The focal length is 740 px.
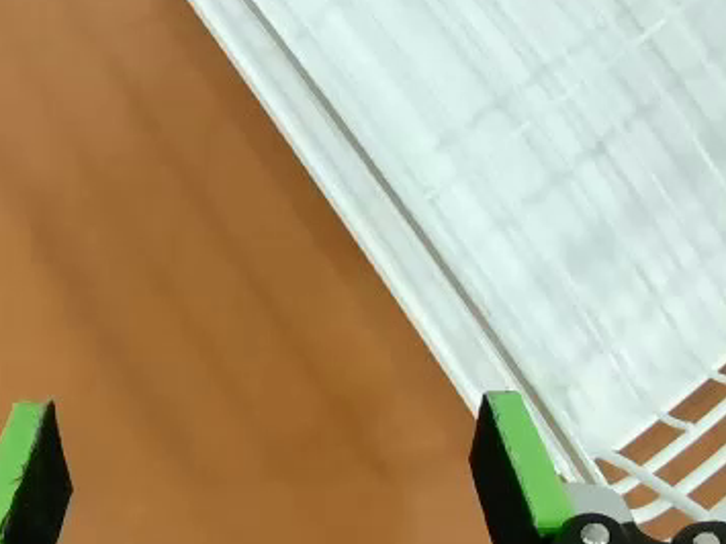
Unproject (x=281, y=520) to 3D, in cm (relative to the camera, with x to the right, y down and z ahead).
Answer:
(-3.1, 10.1, 29.0)

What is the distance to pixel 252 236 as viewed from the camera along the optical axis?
292 mm

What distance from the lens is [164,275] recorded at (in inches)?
11.46

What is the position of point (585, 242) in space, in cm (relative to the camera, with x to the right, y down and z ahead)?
(8.9, -1.1, 28.8)

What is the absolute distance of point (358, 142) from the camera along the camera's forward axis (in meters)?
0.29

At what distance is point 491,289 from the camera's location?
287mm

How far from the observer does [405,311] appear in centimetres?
29.1

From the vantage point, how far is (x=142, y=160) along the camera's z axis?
29.2 centimetres

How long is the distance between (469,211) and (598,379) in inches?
3.36

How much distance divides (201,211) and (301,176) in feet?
0.14

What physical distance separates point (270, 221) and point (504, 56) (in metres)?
0.12

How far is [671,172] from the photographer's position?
292mm

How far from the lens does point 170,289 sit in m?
0.29
